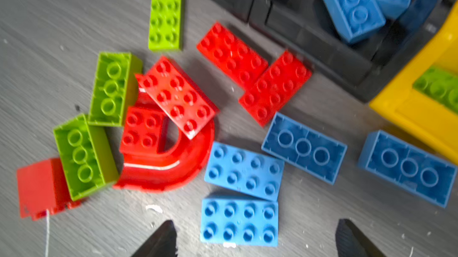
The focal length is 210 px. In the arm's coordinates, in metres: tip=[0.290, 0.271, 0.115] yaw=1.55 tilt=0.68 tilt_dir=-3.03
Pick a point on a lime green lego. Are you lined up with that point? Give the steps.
Lime green lego: at (84, 148)
Where the gripper would land if lowered vertically: (268, 195)
Error right in the image ≈ -0.165 m
Error up in the image ≈ 0.036 m
Image right, in the arm's axes = (cos(yaw), sin(yaw)) = (cos(1.55), sin(1.55)) = (0.021, 1.000)
Image up, in the arm's axes = (-sin(yaw), cos(yaw)) = (-1.000, 0.021)
Move = error right × image right + error up × image up = -0.165 × (0.021, 1.000) + 0.036 × (-1.000, 0.021) = (-0.039, -0.164) m
Target = tip + move = (0.290, 0.271) + (-0.039, -0.164) = (0.251, 0.107) m
Distance to move = √((-0.039)² + (-0.164)²) = 0.169 m
Lined up (within 0.02 m)? 0.169 ≥ 0.02, so no
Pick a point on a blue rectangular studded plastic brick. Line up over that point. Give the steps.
Blue rectangular studded plastic brick: at (399, 163)
Where the gripper would land if lowered vertically: (268, 195)
Error right in the image ≈ 0.105 m
Error up in the image ≈ 0.024 m
Image right, in the arm's axes = (cos(yaw), sin(yaw)) = (cos(1.55), sin(1.55)) = (0.021, 1.000)
Image up, in the arm's axes = (-sin(yaw), cos(yaw)) = (-1.000, 0.021)
Move = error right × image right + error up × image up = 0.105 × (0.021, 1.000) + 0.024 × (-1.000, 0.021) = (-0.022, 0.106) m
Target = tip + move = (0.290, 0.271) + (-0.022, 0.106) = (0.268, 0.377) m
Distance to move = √((-0.022)² + 0.106²) = 0.108 m
Lined up already (within 0.02 m)? 0.108 ≥ 0.02, so no
